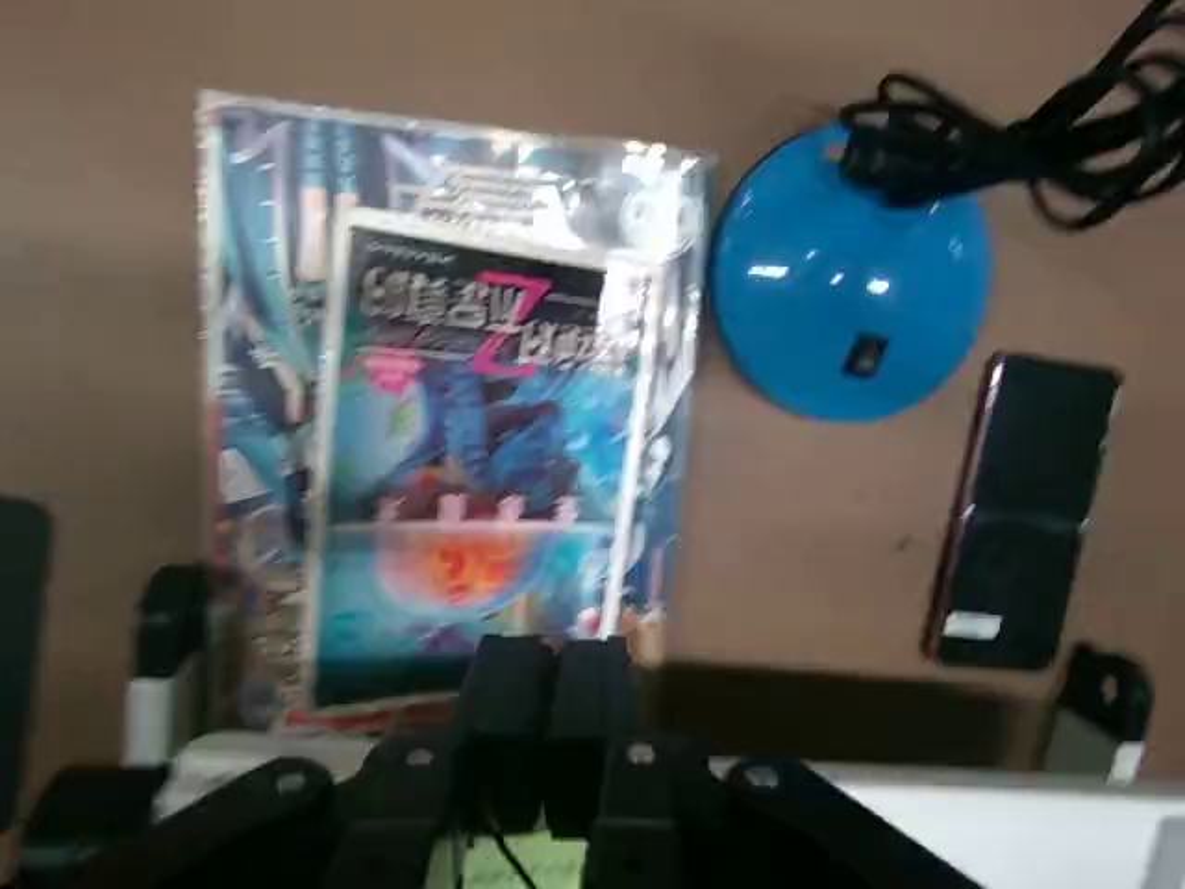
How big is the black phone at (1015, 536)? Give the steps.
True span ~ 16.6 cm
Edge pixels: (984, 666), (1057, 361)
Span in the image = sqrt((1057 - 984)**2 + (666 - 361)**2) = 314 px
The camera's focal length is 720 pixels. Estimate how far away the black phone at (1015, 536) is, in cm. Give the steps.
Distance from the camera = focal length * true span / span in the image = 720 * 16.6 / 314 = 38.1 cm
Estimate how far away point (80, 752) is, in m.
0.33
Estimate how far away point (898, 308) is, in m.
0.34
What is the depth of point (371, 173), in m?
0.30
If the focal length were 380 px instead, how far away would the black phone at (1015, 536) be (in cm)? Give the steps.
Distance from the camera = focal length * true span / span in the image = 380 * 16.6 / 314 = 20.1 cm
